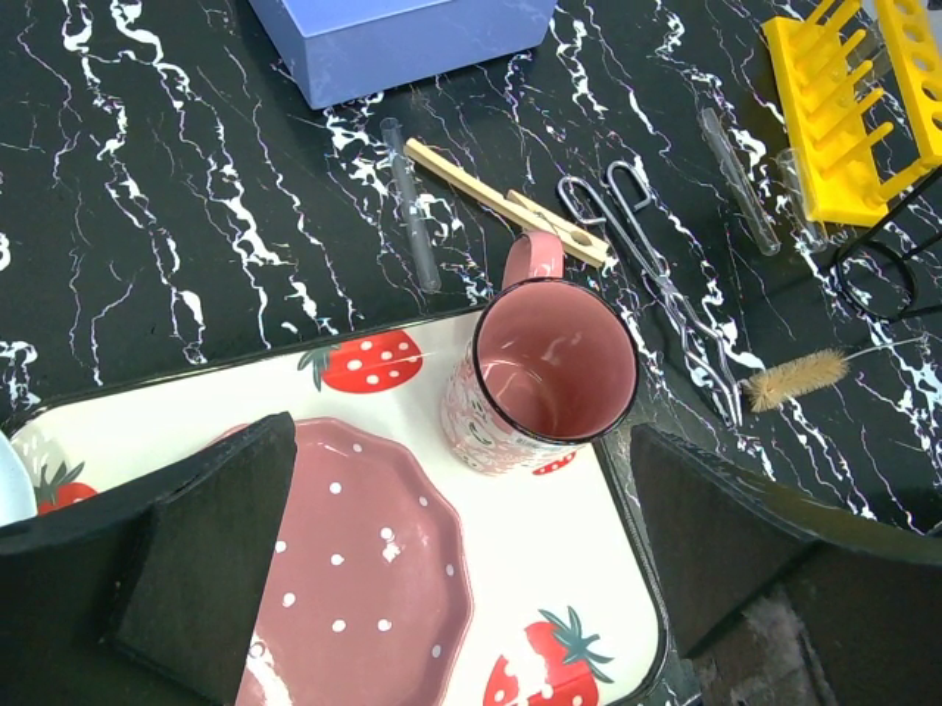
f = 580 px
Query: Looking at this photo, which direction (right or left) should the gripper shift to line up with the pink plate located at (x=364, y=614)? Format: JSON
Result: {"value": "left"}
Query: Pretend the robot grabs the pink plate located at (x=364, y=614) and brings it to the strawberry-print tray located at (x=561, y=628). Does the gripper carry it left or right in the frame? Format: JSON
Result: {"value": "right"}
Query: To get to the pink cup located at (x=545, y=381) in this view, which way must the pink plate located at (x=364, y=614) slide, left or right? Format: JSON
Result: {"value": "right"}
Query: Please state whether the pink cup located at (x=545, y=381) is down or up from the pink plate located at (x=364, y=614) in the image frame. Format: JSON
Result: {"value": "up"}
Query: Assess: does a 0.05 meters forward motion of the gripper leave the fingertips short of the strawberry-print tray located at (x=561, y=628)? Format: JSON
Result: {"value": false}
